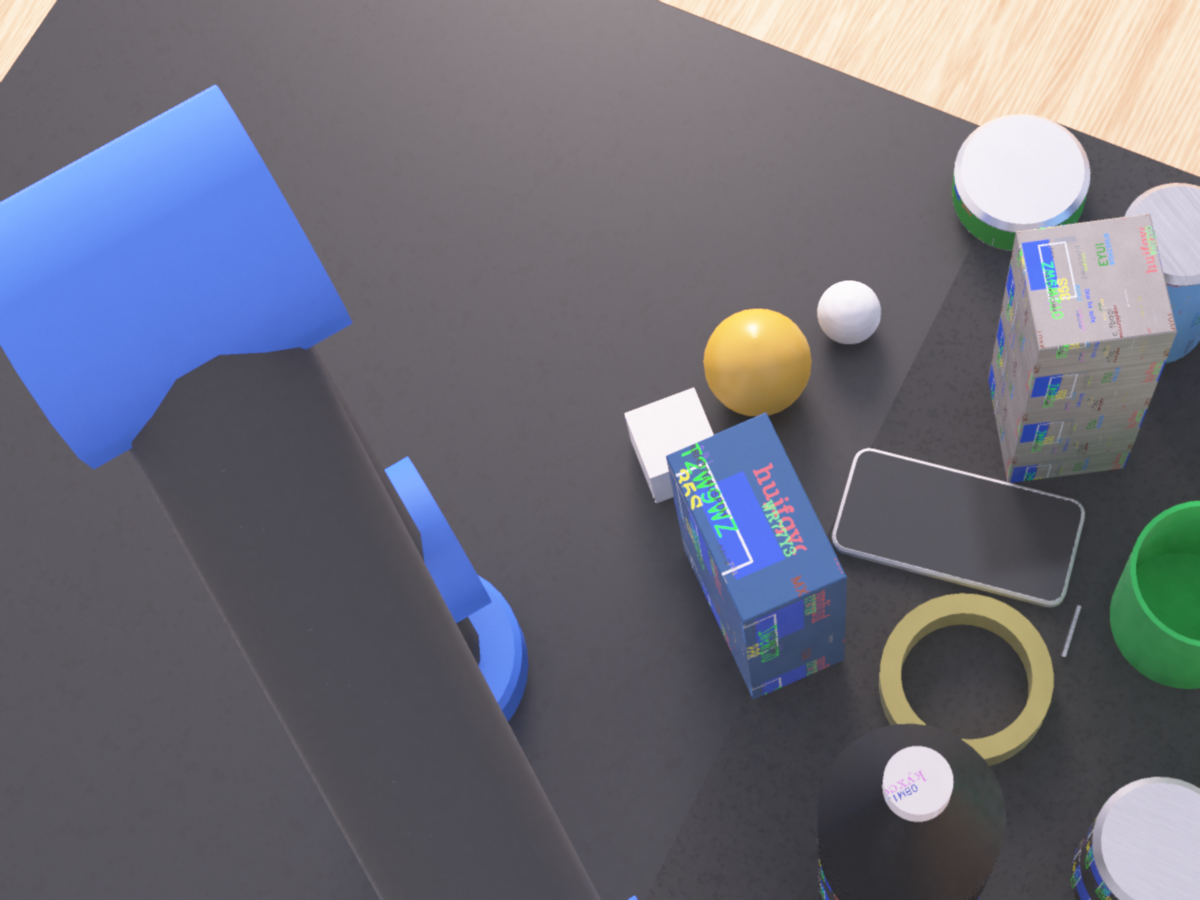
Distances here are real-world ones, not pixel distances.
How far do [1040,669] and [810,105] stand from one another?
1.368 ft

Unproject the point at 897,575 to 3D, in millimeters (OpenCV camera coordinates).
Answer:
(181, 76, 1245)

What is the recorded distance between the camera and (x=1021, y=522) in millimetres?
1240

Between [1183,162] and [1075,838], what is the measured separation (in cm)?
104.5

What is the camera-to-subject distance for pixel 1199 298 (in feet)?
3.895

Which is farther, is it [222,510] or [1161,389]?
[1161,389]

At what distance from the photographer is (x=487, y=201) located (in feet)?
4.490

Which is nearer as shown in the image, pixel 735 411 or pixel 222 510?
pixel 222 510

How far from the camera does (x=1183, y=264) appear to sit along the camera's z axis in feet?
3.829

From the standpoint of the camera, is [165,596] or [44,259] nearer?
[44,259]

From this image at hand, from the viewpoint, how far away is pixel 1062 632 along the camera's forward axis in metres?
1.222

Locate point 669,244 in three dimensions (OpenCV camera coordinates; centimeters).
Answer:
(4.6, -13.5, 134.3)

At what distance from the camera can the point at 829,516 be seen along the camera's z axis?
1264 millimetres

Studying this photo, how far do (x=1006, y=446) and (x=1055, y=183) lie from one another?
17.8 cm

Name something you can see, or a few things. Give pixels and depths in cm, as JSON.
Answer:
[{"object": "can", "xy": [1019, 178], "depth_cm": 129.4}, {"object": "block", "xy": [665, 435], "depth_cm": 124.6}]

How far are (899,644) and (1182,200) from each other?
0.305 metres

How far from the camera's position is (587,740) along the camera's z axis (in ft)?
4.032

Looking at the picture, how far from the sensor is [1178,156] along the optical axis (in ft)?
6.692
